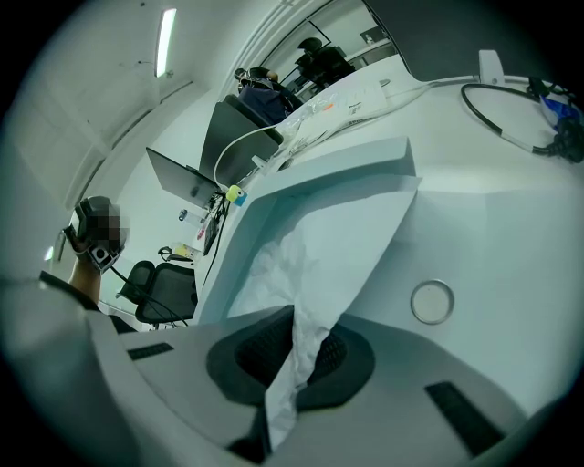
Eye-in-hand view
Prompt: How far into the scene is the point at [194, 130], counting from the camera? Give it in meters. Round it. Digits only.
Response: 2.15

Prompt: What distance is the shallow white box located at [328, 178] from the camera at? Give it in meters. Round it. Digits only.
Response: 0.10

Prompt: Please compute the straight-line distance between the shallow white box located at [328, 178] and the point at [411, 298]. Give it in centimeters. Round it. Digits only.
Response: 11

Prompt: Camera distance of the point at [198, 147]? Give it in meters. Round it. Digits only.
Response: 2.29

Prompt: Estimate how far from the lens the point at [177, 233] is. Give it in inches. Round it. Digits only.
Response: 85

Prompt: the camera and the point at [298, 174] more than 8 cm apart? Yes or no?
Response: Yes.

